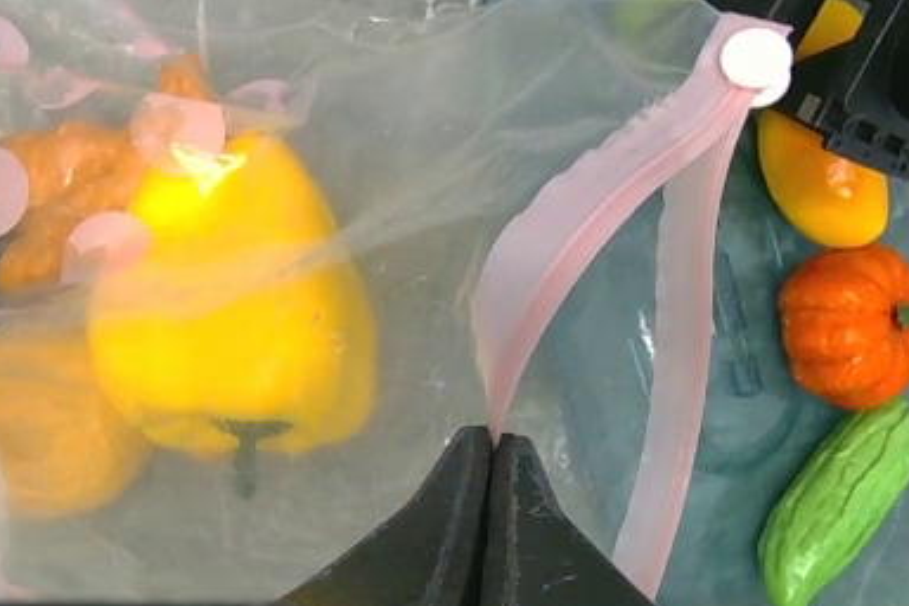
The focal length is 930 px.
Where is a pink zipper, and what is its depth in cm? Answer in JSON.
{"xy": [588, 221], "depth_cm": 18.0}
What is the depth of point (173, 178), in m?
0.29
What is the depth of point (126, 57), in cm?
33.6
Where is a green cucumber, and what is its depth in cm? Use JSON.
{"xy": [841, 505], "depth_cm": 43.9}
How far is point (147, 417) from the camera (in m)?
0.28
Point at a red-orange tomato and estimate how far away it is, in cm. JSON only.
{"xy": [848, 327], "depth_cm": 43.0}
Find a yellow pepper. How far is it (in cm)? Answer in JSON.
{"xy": [245, 304], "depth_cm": 27.9}
